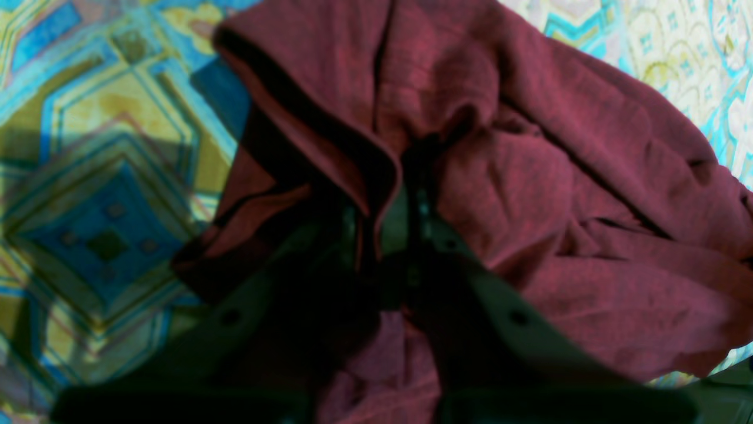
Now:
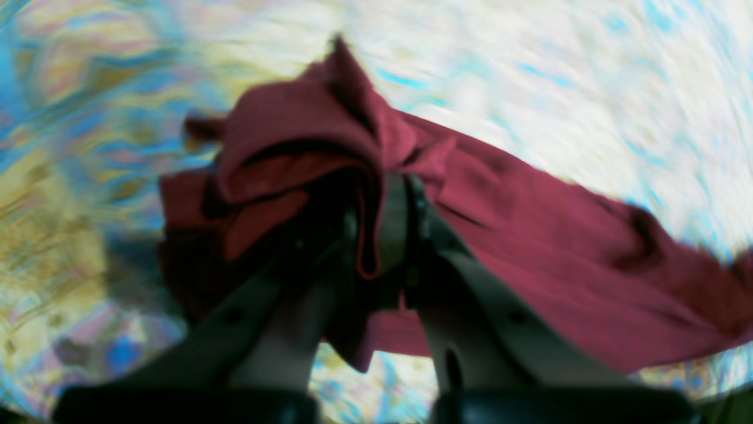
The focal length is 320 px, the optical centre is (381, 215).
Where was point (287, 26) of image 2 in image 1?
out of view
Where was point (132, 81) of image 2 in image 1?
out of view
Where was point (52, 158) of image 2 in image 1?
out of view
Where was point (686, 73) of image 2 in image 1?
out of view
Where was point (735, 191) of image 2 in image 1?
out of view
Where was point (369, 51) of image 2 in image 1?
out of view
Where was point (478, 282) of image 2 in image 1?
on the gripper
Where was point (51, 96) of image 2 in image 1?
out of view
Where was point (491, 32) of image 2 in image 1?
out of view
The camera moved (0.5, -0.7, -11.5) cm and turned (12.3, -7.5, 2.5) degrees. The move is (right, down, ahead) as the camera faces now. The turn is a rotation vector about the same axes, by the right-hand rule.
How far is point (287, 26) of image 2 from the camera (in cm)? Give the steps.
Same point in image 1: out of view, so can't triangulate
Depth by eye ≈ 20.2 cm
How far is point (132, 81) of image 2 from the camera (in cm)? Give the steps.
Same point in image 1: out of view, so can't triangulate
Depth by eye ≈ 18.0 cm
